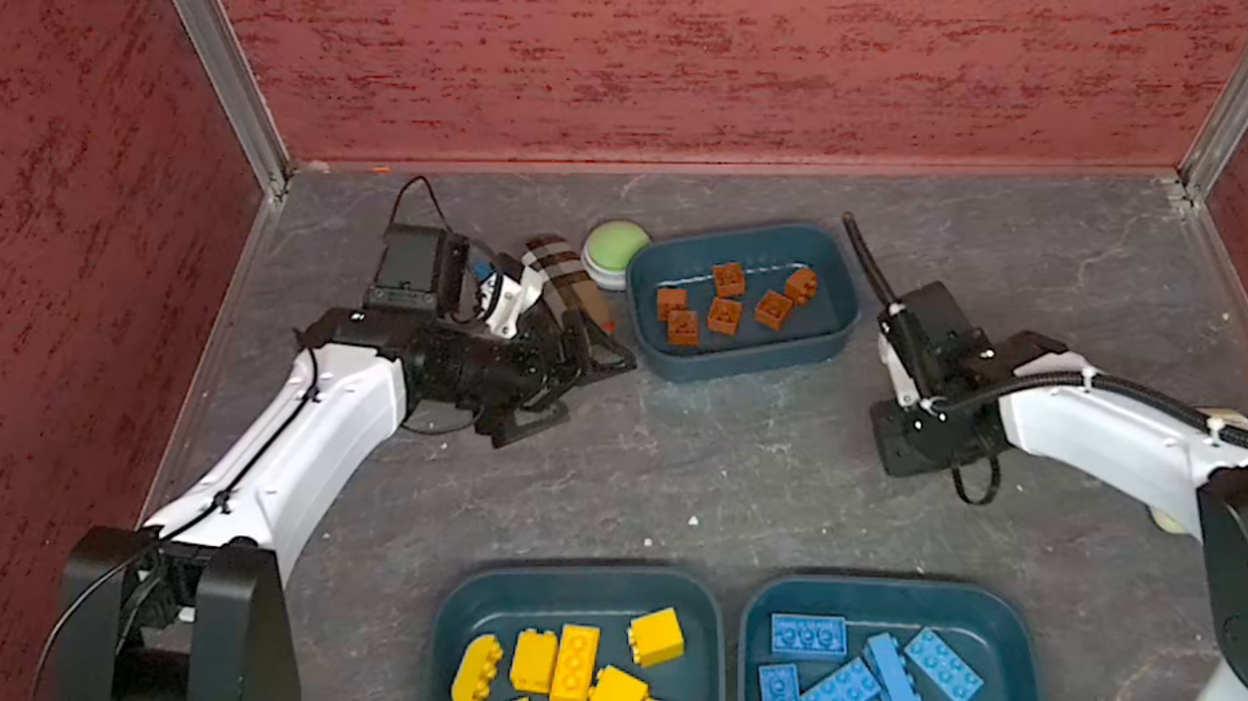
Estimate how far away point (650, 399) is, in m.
1.032
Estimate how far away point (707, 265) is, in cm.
112.0
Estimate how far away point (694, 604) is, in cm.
84.0
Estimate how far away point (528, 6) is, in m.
1.089
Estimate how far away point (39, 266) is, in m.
0.821
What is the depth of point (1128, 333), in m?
1.093
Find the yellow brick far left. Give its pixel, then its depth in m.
(472, 678), 0.814 m
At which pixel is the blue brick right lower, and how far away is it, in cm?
(930, 649), 85.2 cm
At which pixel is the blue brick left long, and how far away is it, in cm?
(781, 685), 84.4 cm
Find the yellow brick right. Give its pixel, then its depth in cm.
(656, 637), 84.1 cm
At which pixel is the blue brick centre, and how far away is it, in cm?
(850, 688), 81.8 cm
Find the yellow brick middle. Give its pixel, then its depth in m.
(617, 696), 0.809 m
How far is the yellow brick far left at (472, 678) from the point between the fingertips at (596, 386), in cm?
26.4
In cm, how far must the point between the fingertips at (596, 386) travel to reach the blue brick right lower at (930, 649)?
37.5
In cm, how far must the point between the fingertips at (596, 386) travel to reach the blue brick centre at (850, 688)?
33.5
